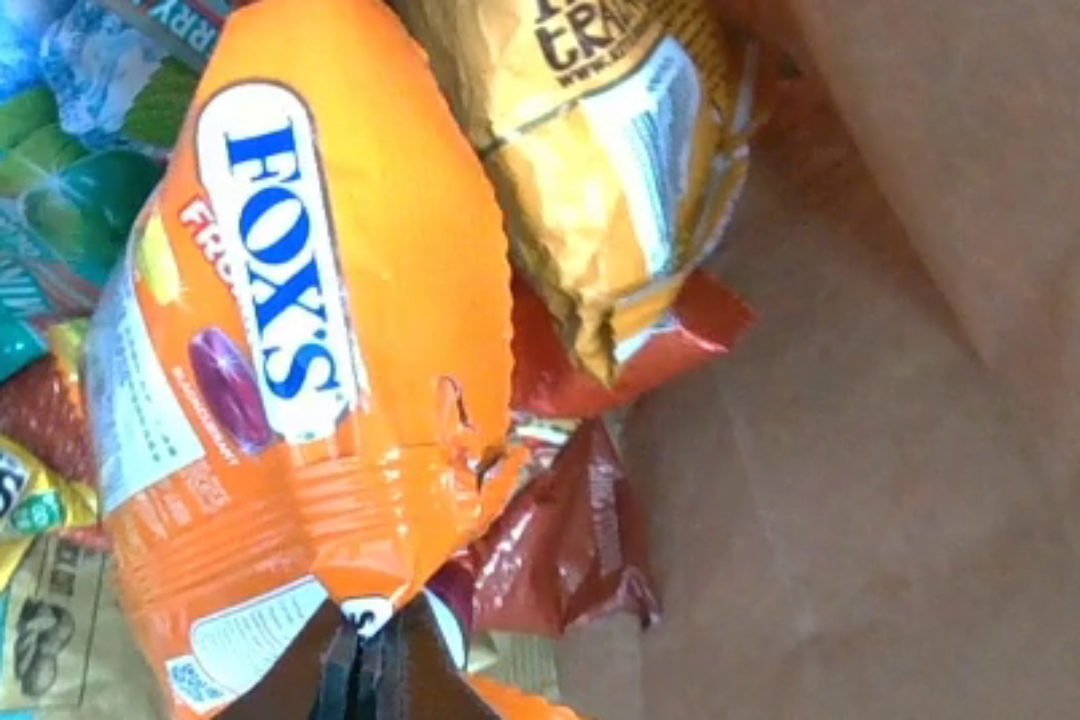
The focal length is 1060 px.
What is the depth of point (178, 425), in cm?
14.8
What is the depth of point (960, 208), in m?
0.180
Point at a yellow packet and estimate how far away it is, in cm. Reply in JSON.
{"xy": [603, 92], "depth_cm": 17.5}
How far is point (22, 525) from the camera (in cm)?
24.2
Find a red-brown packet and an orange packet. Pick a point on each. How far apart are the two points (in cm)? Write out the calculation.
Red-brown packet: pixel (710, 318), depth ≈ 20.5 cm
Orange packet: pixel (296, 345), depth ≈ 12.5 cm
Difference across the image ≈ 7.3 cm
Depth difference = 20.5 - 12.5 = 8.0 cm
Total distance = √(difference across the image² + depth difference²) = √(7.3² + 8.0²) = 10.8 cm
